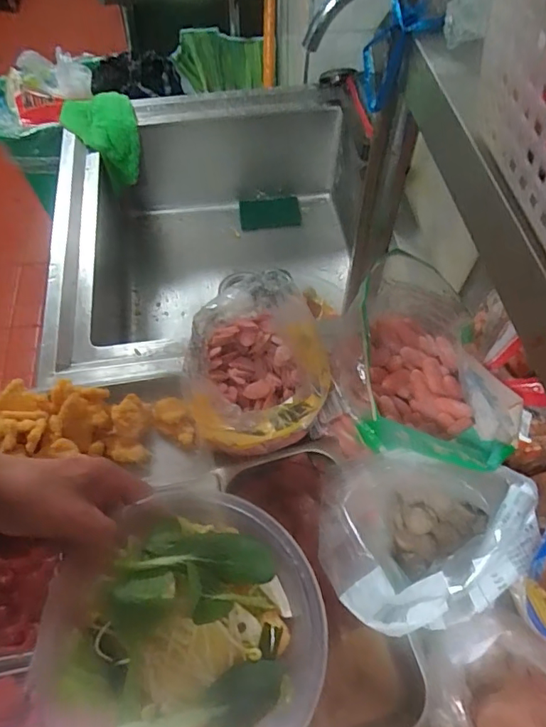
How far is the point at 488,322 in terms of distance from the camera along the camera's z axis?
0.559 m

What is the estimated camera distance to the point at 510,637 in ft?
1.663

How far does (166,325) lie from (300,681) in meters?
0.845

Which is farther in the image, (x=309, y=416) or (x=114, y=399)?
(x=114, y=399)

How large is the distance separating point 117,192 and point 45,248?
70.5cm

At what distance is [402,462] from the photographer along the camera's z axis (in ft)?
1.803

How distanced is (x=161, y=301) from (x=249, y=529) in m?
0.752

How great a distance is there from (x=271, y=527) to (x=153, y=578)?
0.362 feet

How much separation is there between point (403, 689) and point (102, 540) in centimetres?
36.5

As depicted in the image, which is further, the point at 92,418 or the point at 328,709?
the point at 92,418

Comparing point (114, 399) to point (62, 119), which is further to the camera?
point (62, 119)

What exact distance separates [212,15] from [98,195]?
2.649 feet

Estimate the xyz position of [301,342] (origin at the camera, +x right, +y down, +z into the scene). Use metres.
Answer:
(0.033, -0.024, 0.599)

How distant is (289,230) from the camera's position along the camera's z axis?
1.271m

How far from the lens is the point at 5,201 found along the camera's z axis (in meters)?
1.648

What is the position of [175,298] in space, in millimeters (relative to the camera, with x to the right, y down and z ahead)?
(-222, -149, 1145)

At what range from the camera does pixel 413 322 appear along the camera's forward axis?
2.184 ft

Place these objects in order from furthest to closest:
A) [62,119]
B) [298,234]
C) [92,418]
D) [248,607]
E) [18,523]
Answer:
1. [298,234]
2. [62,119]
3. [92,418]
4. [248,607]
5. [18,523]

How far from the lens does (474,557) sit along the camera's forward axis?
43.9 cm

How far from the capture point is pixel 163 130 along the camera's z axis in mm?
1080

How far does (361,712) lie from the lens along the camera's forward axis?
21.24 inches

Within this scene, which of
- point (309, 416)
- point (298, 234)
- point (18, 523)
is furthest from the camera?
point (298, 234)

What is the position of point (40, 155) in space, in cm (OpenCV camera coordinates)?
(-66.3, -59.0, 141.4)
